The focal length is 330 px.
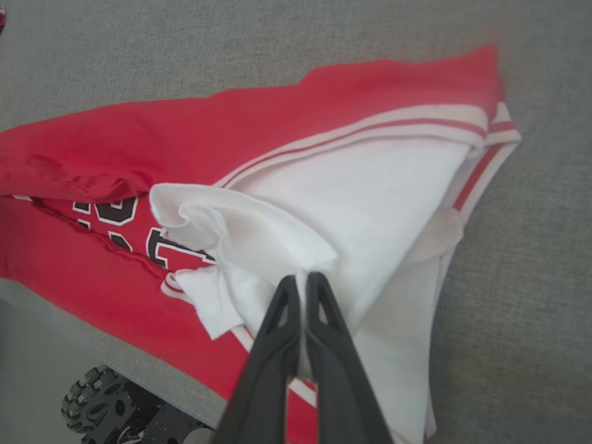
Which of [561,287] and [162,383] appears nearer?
[561,287]

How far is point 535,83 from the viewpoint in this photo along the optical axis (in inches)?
4.88

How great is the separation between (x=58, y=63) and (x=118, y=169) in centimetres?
17.1

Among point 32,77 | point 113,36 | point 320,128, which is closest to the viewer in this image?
point 320,128

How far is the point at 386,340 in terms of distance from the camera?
0.12m

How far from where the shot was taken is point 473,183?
0.421 ft

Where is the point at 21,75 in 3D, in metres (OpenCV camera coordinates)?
(-0.279, -0.149, 0.325)

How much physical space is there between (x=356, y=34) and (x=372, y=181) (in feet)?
0.27

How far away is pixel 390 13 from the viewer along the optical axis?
0.488 feet

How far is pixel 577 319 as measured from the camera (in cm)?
11.1

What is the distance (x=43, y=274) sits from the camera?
0.26 m

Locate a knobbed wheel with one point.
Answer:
[89,403]

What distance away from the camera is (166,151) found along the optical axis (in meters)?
0.18

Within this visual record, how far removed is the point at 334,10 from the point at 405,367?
0.543ft

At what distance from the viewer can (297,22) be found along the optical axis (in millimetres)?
171

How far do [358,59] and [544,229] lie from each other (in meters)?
0.10

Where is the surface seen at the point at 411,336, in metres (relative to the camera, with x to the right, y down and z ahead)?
(0.042, 0.042, 0.119)

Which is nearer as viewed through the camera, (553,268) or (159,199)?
(553,268)
